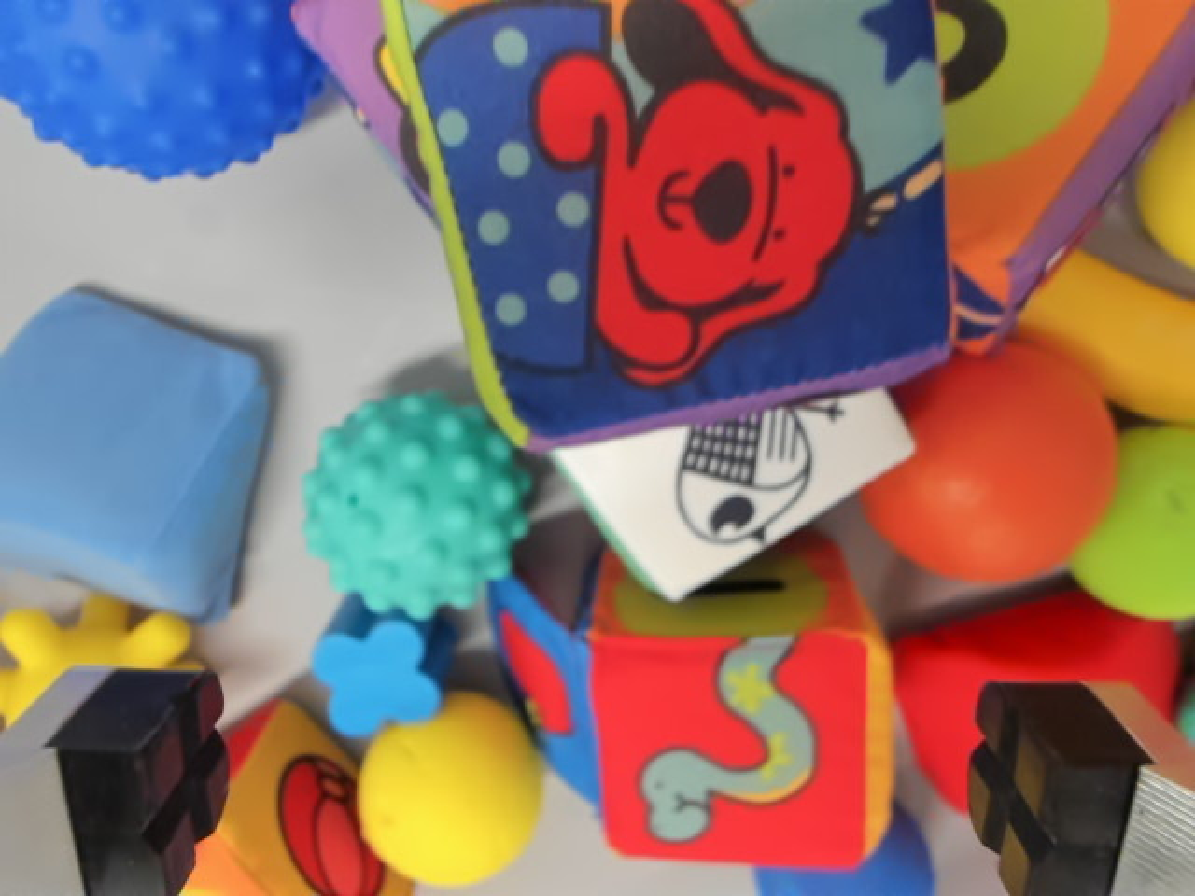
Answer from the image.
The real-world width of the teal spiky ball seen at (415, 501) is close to 63 mm.
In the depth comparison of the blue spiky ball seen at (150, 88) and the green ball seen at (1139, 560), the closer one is the blue spiky ball.
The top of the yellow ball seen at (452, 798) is 59 mm above the work surface.
